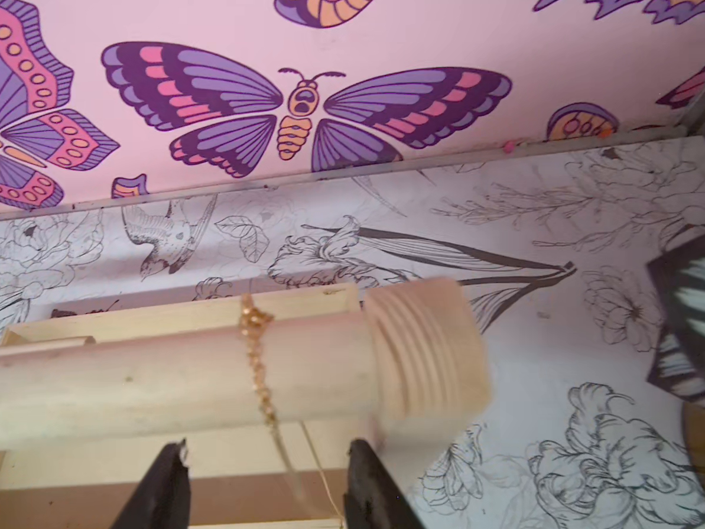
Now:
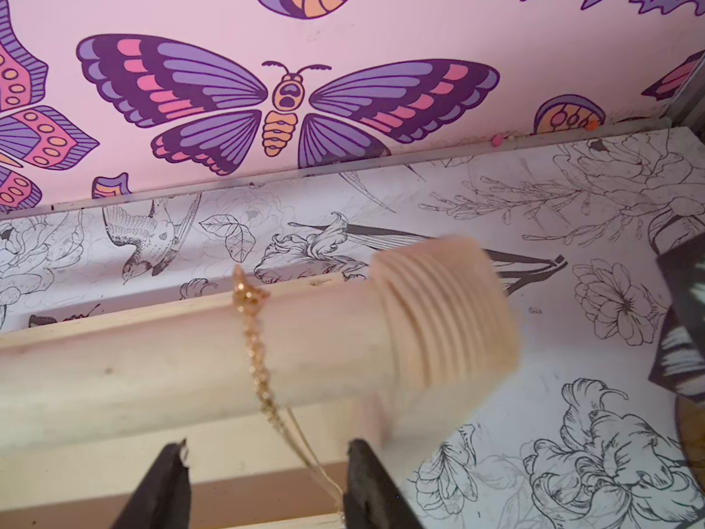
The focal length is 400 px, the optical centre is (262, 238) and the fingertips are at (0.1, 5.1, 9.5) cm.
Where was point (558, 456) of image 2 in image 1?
[563, 457]
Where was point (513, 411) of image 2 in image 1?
[520, 413]
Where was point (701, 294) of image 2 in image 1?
[685, 297]
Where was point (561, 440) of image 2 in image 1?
[566, 441]
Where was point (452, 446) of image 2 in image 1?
[459, 445]
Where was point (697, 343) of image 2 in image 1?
[682, 343]
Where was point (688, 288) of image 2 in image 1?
[673, 291]
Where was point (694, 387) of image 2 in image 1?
[688, 388]
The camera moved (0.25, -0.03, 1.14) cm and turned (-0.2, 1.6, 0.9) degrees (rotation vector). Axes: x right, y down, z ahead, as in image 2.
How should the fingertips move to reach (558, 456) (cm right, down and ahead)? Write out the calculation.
Match in image 1: (563, 457)
Lens distortion: small
Without the rotation = (563, 457) rotated by (0.2, -1.6, -0.9) degrees = (549, 446)
Disparity in y = 446 − 456 = -10 px
Pixels from centre = 446 − 238 = 208 px
Depth = (focal length × move down − pixels from centre × move ahead) ÷ disparity = (400 × (-0.03) − 208 × 1.14) ÷ (-10) = (-12 − 237.12) ÷ (-10) = -249.12 ÷ (-10) = 24.9 cm
Right of the camera ≈ 18.5 cm
Down from the camera ≈ 12.7 cm
From the fingertips = (right, down, depth) − fingertips = (18.5, 12.7, 24.9) − (0.1, 5.1, 9.5) = (18.4, 7.6, 15.4) cm
Would the fingertips close on that exact spot? no
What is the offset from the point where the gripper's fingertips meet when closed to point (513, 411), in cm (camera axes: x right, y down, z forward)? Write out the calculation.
Match in image 1: (520, 413)
Lens distortion: small
Without the rotation = (520, 413) rotated by (0.2, -1.6, -0.9) degrees = (507, 404)
Disparity in y = 404 − 411 = -7 px, too small to triangulate
Estimated depth ≈ 27.1 cm
Right of the camera ≈ 17.1 cm
Down from the camera ≈ 11.0 cm
From the fingertips = (right, down, depth) − fingertips = (17.1, 11.0, 27.1) − (0.1, 5.1, 9.5) = (17.0, 5.9, 17.6) cm
Would the fingertips close on that exact spot? no
